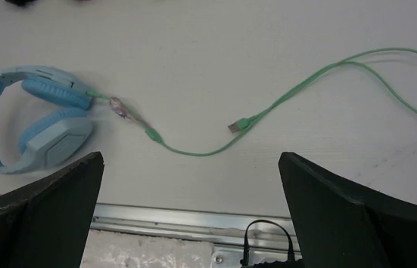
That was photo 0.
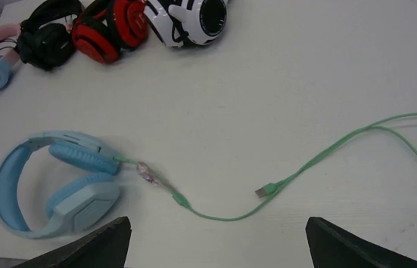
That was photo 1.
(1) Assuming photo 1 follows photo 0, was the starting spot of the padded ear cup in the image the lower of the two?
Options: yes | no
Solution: no
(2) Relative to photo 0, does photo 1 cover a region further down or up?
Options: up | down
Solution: up
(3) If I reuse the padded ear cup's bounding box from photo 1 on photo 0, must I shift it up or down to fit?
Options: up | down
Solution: up
